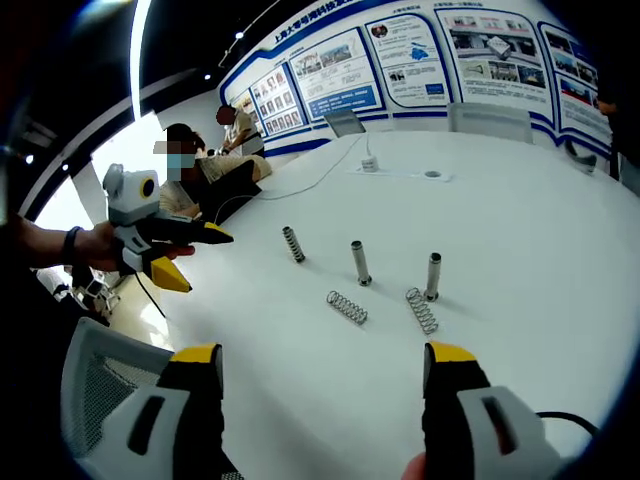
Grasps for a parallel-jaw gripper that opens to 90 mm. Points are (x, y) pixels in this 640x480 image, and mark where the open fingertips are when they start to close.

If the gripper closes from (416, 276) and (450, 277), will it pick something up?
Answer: Yes

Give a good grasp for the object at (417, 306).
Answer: [[419, 282], [445, 285]]

